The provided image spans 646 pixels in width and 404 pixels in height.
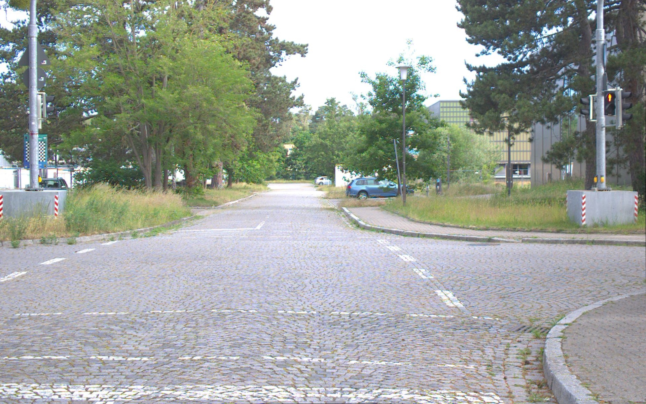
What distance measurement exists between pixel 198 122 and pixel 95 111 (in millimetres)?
7213

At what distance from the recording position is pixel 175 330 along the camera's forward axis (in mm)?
11294

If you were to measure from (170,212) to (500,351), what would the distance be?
28.1m

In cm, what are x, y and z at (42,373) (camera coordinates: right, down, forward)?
(-214, 134, 885)

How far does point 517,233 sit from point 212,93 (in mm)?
29266

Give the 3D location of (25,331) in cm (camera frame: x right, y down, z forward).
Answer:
(-289, 130, 1125)

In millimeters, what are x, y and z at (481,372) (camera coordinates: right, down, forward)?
(1308, 1412, 9368)

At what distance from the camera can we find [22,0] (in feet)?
102

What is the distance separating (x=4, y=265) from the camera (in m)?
19.4

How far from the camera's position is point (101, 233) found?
27.4 metres

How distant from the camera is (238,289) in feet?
48.8

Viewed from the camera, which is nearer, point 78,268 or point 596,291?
point 596,291

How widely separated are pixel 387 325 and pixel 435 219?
2288cm

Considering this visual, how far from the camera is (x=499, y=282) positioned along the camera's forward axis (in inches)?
635

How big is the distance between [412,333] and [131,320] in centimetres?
291

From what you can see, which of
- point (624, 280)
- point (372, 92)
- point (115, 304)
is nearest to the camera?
point (115, 304)

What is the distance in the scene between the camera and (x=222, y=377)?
8.81 m

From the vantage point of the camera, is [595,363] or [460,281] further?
[460,281]

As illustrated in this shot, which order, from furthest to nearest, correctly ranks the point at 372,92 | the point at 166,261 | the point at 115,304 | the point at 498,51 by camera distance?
the point at 372,92 → the point at 498,51 → the point at 166,261 → the point at 115,304

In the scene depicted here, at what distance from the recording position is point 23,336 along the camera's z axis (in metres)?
11.0

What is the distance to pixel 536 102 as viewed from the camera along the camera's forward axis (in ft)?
137

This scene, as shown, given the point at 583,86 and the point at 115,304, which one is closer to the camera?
the point at 115,304

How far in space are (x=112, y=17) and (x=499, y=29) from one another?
27177 millimetres
